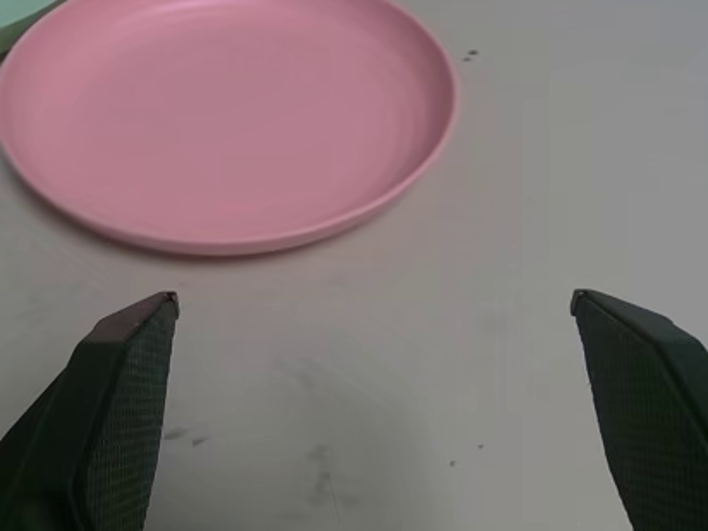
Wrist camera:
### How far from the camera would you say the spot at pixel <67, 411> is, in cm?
Close to 8.7 cm.

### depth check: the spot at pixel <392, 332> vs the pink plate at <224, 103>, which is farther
The pink plate at <224, 103> is more distant.

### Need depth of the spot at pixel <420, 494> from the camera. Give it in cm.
20.1 cm, roughly.

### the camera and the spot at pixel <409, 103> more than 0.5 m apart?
no

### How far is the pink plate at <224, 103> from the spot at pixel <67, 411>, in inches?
About 8.9 in apart.

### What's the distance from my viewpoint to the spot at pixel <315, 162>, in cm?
27.8 cm or so.

